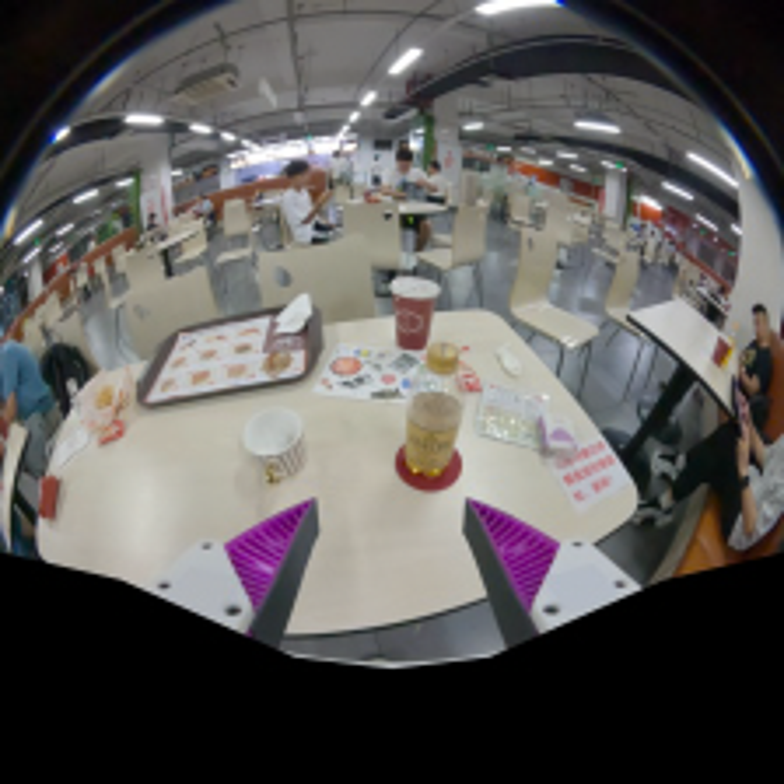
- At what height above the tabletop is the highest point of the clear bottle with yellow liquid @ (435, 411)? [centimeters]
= 17.4
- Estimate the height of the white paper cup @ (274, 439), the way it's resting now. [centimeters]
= 5.8
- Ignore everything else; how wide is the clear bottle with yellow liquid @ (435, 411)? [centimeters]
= 5.8
